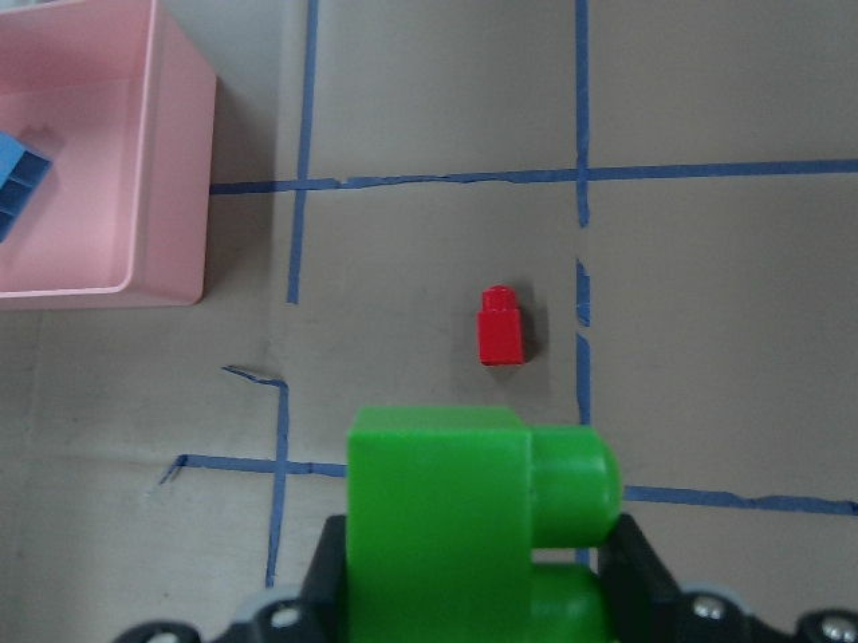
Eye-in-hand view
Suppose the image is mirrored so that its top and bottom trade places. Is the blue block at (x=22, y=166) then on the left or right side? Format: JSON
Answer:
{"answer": "left"}
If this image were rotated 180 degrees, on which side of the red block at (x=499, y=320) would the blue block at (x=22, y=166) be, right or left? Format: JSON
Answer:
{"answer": "right"}
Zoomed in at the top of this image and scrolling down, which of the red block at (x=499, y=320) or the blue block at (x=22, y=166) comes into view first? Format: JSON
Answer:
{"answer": "the blue block"}
